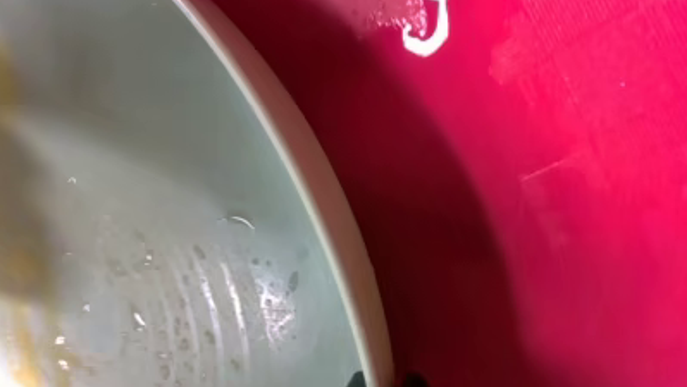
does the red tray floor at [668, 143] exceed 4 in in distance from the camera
no
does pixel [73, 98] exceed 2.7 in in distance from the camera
yes
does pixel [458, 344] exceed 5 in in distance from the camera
no
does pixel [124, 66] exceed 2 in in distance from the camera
yes
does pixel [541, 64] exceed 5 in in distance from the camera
no
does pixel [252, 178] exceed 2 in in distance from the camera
yes
